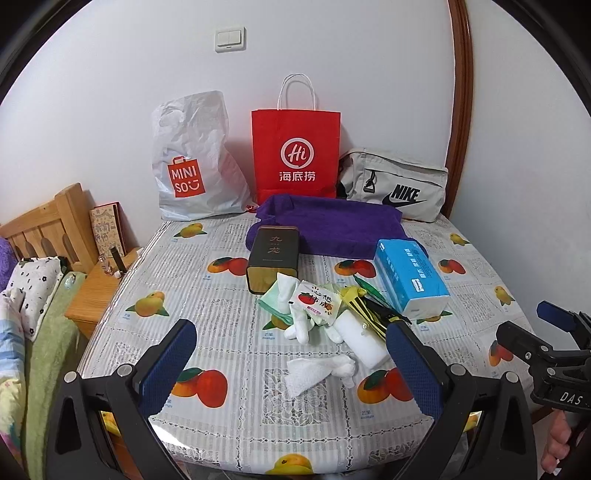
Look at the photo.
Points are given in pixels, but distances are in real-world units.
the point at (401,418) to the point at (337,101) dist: 76.0 centimetres
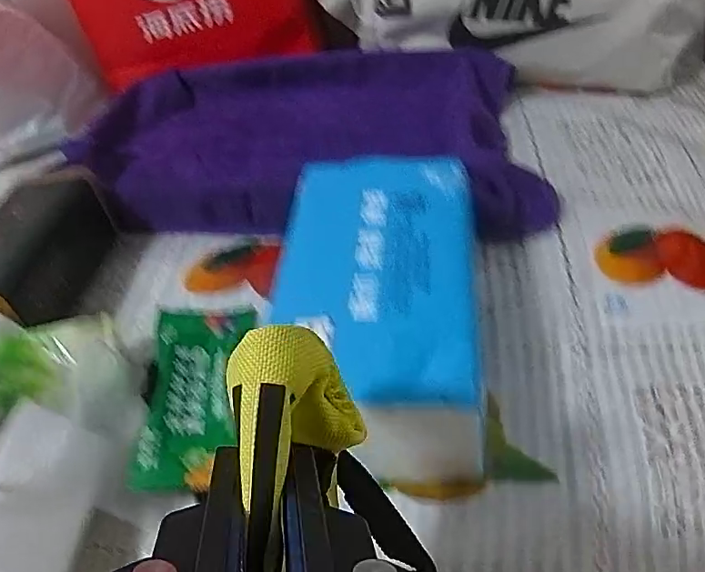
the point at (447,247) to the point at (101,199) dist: 24.9 centimetres
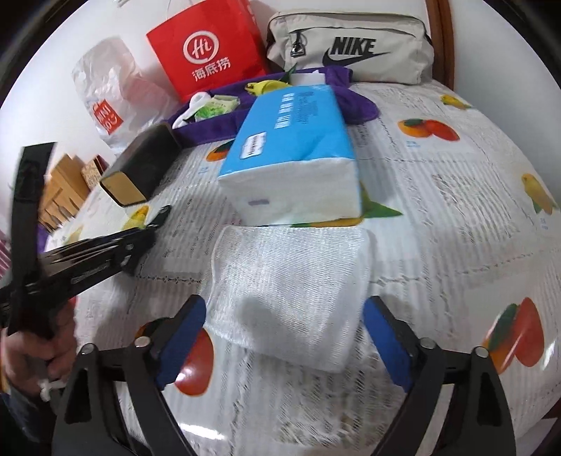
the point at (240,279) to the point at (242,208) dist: 5.0 centimetres
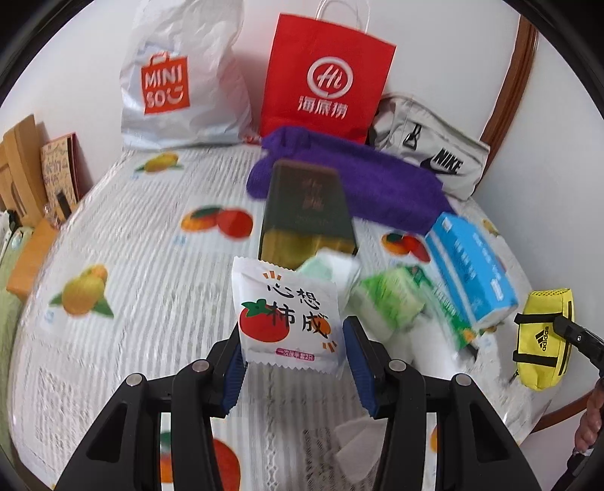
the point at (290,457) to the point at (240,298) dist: 12.4 centimetres
